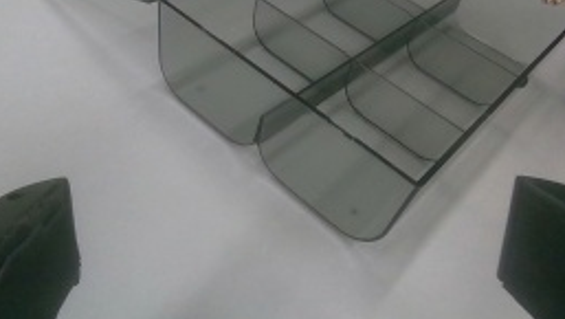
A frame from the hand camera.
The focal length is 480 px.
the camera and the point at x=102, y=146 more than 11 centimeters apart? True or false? True
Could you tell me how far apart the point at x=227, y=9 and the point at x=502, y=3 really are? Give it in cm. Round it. 16 centimeters
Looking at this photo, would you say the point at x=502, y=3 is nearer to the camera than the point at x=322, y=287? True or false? False
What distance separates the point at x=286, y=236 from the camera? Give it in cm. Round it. 18 centimeters
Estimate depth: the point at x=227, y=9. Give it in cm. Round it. 22 centimeters
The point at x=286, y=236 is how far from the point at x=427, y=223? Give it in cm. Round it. 6 centimeters
